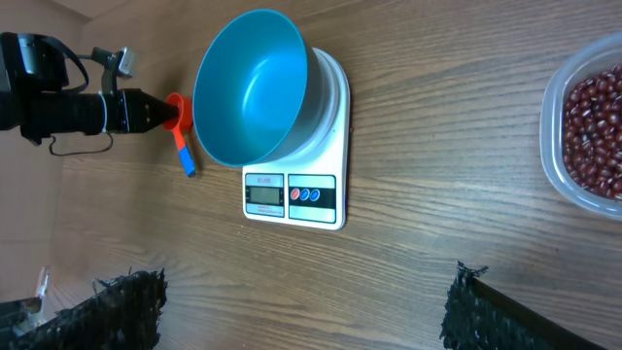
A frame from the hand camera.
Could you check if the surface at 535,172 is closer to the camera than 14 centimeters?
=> No
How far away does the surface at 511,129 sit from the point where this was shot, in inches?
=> 11.1 inches, roughly.
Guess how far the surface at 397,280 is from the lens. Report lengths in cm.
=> About 32.6 centimeters from the camera.
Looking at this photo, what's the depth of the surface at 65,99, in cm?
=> Looks like 41.5 centimeters.
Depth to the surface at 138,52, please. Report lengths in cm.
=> The depth is 67.6 centimeters.
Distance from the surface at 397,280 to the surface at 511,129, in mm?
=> About 181 millimeters, straight-line.
